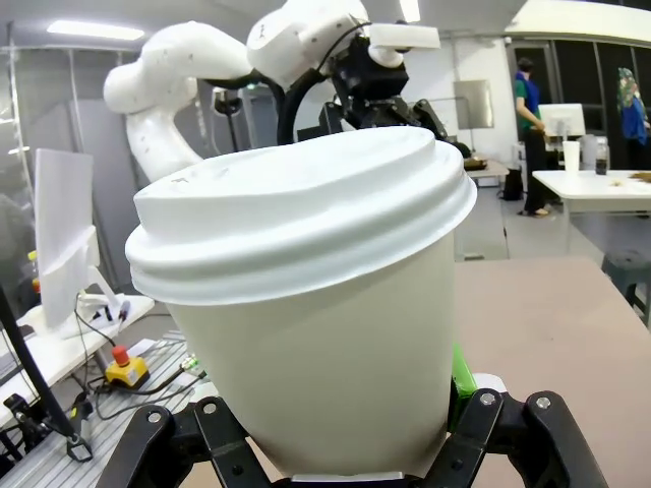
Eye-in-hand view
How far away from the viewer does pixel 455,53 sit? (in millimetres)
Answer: 5225
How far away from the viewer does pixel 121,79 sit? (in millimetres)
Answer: 702
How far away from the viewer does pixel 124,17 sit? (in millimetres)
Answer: 2469
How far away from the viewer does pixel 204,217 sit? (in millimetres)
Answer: 61
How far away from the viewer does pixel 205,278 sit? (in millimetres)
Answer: 61
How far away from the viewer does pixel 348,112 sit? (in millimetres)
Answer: 395
